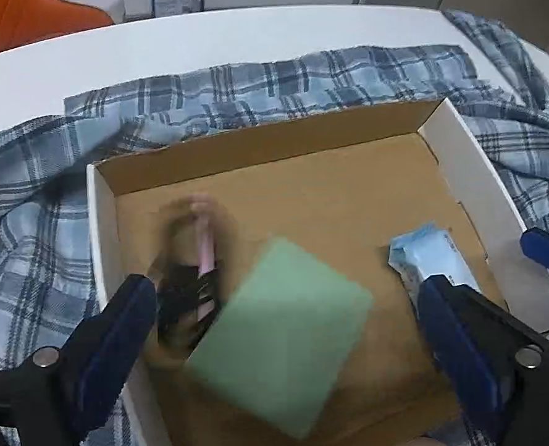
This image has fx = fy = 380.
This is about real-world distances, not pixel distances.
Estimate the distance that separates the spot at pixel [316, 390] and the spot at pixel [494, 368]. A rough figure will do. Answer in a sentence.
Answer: The distance separating the spot at pixel [316, 390] and the spot at pixel [494, 368] is roughly 14 cm.
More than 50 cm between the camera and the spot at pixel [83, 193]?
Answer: no
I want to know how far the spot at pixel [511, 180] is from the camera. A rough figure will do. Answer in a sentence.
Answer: The range from the camera to the spot at pixel [511, 180] is 28 cm.
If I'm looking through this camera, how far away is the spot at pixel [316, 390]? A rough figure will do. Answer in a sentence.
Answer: The depth at the spot at pixel [316, 390] is 19 cm.
